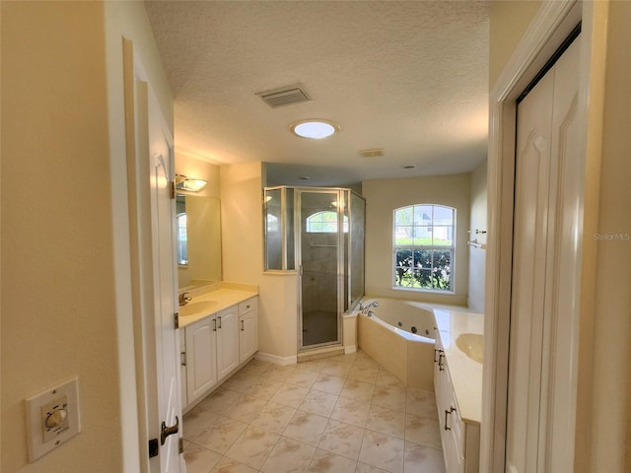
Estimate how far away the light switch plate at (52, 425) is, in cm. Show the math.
Opposite edges: (77, 378), (28, 462)
Real size ~ 19.1 cm
Apparent size = sqrt((77 - 28)**2 + (462 - 378)**2) = 97 px
Focal length ~ 250 px
Distance = focal length * real size / apparent size = 250 * 19.1 / 97 = 49.2 cm
